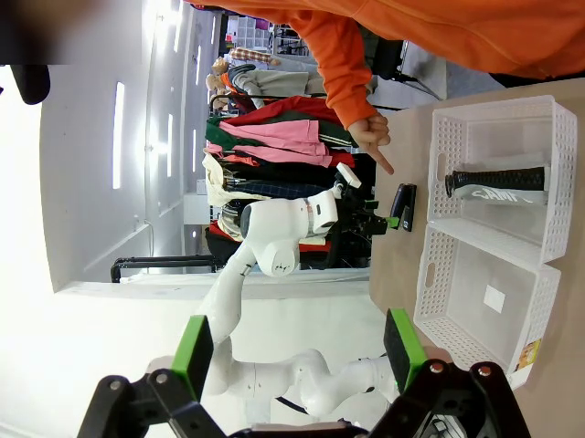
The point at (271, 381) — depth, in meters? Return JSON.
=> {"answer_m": 0.92}
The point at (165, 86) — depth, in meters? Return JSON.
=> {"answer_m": 4.55}
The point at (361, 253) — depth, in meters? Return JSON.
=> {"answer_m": 2.79}
